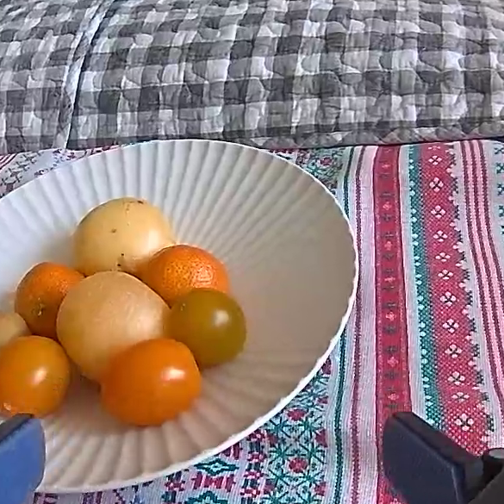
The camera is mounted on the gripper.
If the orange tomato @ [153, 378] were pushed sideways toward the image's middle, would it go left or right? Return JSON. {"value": "right"}
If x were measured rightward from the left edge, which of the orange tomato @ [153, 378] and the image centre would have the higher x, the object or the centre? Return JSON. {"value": "the centre"}
